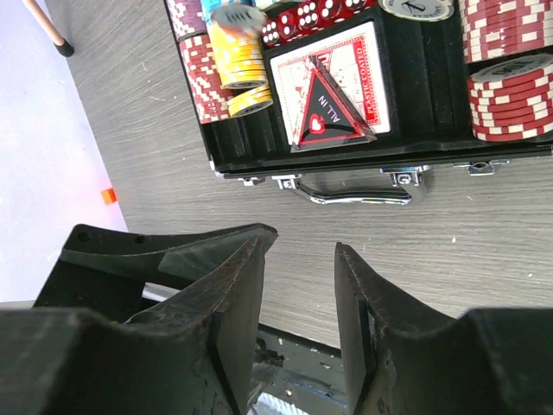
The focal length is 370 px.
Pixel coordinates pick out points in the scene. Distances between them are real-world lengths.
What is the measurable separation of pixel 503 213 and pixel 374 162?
8.5 centimetres

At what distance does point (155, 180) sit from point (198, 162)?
0.13 m

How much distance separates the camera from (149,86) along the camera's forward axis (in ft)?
1.53

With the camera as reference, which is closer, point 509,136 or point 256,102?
point 509,136

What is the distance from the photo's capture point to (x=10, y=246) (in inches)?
24.83

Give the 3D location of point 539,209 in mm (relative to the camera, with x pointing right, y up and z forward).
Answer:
(152, -1, 203)

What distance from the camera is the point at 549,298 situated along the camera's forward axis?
215 millimetres

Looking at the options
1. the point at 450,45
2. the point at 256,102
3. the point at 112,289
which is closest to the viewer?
the point at 450,45

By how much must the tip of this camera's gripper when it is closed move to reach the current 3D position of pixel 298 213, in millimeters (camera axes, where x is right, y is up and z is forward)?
(13, 12, 202)

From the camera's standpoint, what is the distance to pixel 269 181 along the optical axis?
36.7 centimetres

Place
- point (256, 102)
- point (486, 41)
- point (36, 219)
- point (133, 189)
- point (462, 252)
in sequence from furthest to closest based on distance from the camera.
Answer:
point (36, 219)
point (133, 189)
point (256, 102)
point (462, 252)
point (486, 41)

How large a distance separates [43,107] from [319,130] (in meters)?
0.59

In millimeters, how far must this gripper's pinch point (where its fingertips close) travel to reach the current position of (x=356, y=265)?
41

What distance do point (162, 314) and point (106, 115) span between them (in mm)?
582

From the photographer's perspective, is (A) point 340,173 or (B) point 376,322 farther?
(A) point 340,173

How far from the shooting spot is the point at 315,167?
270 millimetres

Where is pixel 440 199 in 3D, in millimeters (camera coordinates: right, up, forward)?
(111, 6, 245)

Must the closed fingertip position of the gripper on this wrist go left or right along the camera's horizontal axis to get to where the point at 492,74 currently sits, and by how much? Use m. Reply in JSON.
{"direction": "right", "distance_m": 0.094}

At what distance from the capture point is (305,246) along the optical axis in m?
0.36

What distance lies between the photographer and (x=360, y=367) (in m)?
0.08

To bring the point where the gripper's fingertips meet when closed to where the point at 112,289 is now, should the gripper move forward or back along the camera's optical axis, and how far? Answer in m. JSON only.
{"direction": "forward", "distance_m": 0.074}

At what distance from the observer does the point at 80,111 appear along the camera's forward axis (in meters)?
0.66

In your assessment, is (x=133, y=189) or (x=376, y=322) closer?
(x=376, y=322)

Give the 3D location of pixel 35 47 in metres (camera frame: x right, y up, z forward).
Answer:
(-0.399, 0.267, 0.649)

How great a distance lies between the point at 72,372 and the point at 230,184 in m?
0.38

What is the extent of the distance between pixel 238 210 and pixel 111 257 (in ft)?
0.69

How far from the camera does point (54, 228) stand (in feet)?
2.20
